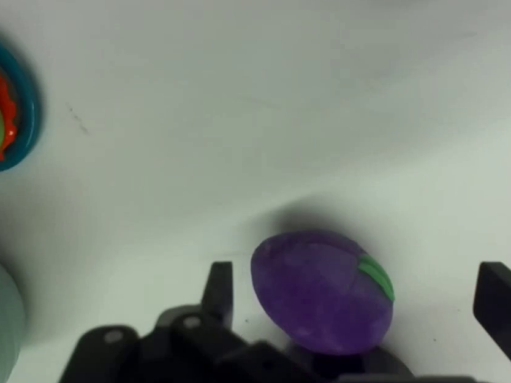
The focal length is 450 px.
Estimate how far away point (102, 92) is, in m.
0.296
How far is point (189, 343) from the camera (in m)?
0.108
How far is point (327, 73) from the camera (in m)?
0.266
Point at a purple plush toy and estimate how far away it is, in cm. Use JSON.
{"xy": [323, 285], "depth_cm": 24.8}
